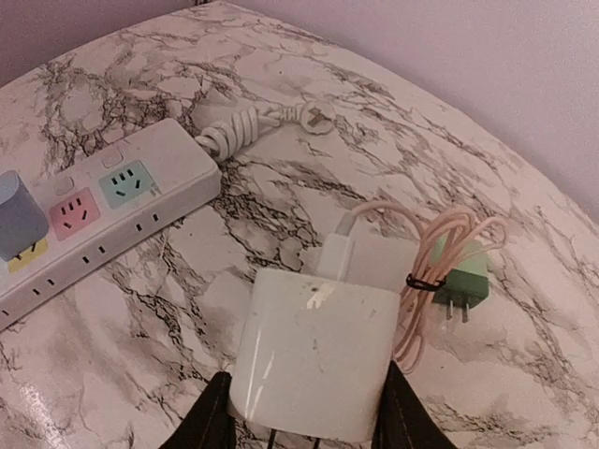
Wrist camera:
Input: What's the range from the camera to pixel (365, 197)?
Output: 251 millimetres.
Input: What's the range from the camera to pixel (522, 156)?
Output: 334 millimetres.
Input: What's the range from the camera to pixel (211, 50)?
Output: 382 millimetres.
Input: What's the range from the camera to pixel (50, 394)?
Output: 138 millimetres.
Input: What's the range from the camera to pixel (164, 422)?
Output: 143 millimetres.
